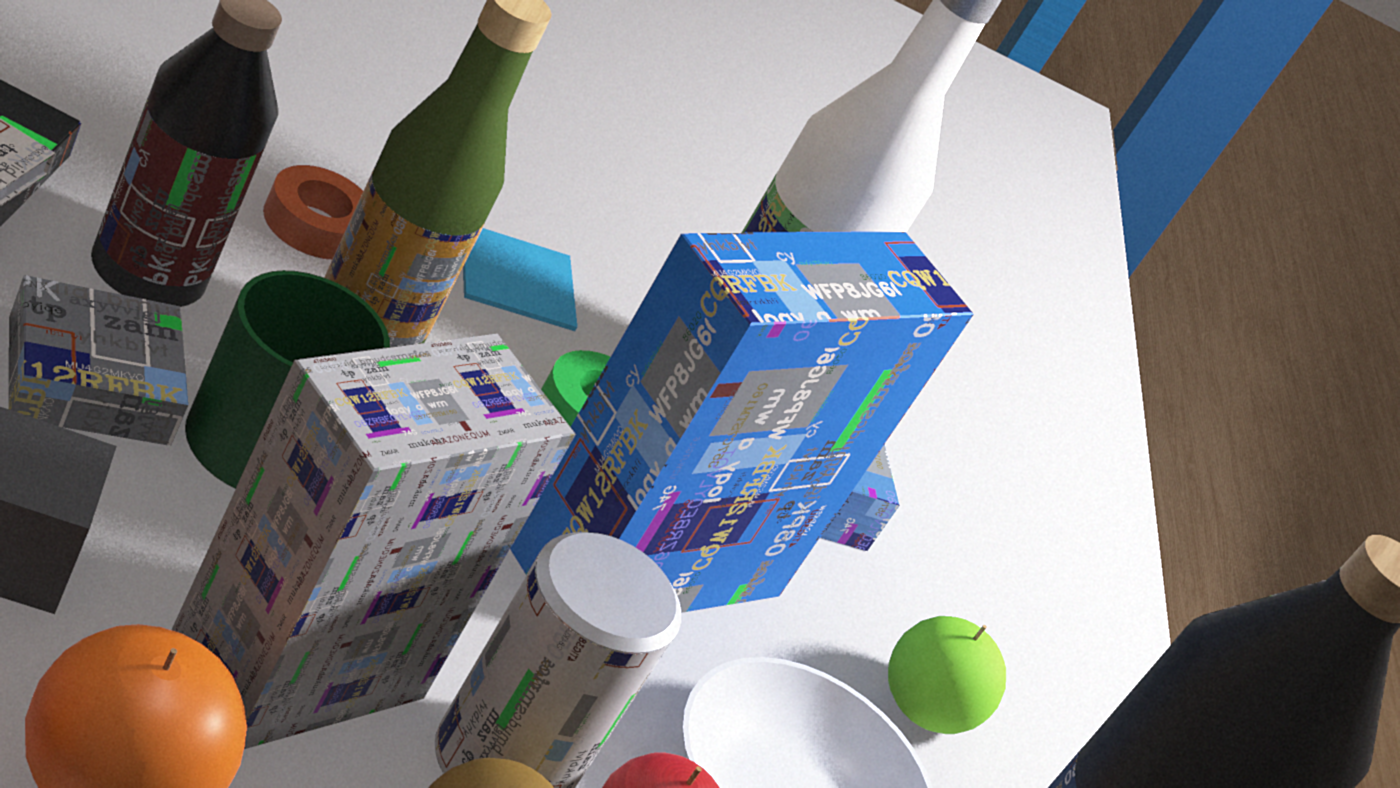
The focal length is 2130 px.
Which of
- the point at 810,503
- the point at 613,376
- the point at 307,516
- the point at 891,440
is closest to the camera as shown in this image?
the point at 307,516

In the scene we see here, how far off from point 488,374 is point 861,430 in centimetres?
24.1

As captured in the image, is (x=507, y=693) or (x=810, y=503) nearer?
(x=507, y=693)

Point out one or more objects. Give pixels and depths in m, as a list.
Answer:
- box (97, 361): 0.983 m

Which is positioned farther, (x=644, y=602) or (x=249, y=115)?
(x=249, y=115)

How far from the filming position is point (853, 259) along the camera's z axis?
1.00 meters

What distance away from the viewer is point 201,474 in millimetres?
1002

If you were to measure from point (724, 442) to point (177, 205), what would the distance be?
29.4cm

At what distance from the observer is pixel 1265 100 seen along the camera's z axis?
4.71 m

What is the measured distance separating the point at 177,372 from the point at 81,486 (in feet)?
0.41

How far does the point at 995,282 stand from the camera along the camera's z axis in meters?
1.50

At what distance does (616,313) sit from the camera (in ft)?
4.12

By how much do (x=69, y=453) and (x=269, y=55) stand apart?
0.46 meters

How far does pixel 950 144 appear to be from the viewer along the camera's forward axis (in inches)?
64.24

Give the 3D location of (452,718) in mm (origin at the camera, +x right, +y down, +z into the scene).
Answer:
(-107, 140, 924)

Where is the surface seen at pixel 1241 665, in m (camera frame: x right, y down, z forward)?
(0.205, 0.103, 0.810)

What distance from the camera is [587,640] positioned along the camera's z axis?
0.86 m

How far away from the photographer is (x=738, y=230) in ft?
4.57
